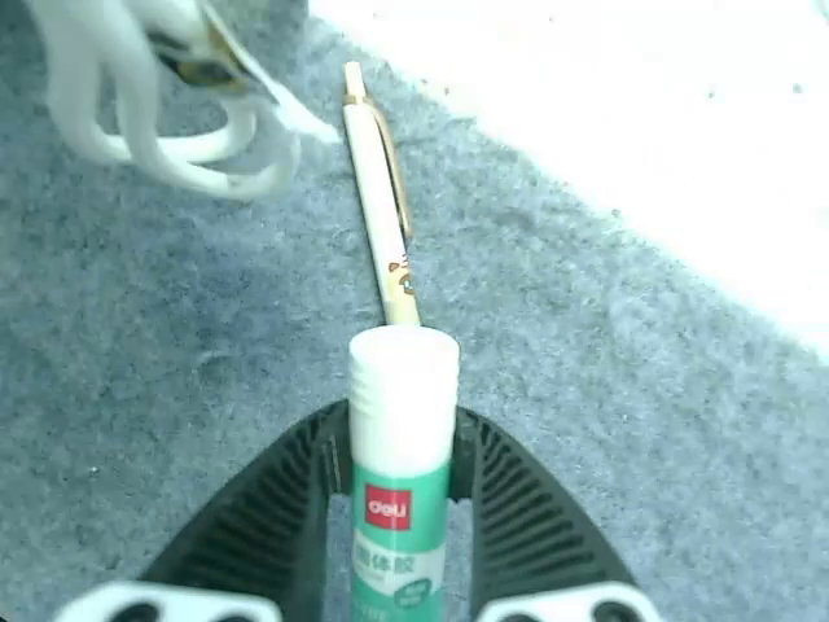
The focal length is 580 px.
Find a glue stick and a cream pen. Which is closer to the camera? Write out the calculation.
Glue stick: pixel (403, 367), depth ≈ 11.1 cm
Cream pen: pixel (382, 209), depth ≈ 18.9 cm
Compare the depths: 11.1 < 18.9
Answer: glue stick
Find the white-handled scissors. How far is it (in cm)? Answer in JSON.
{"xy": [183, 109], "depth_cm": 19.9}
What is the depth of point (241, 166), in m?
0.20
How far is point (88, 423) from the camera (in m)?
0.20
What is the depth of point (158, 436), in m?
0.20
